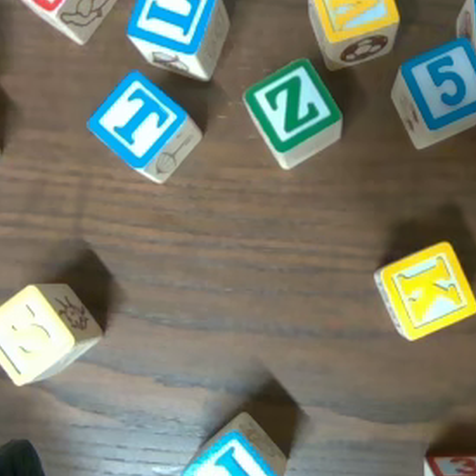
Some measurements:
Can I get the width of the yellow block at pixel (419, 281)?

Approximately 3.2 centimetres.

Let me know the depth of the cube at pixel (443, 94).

About 21.9 centimetres from the camera.

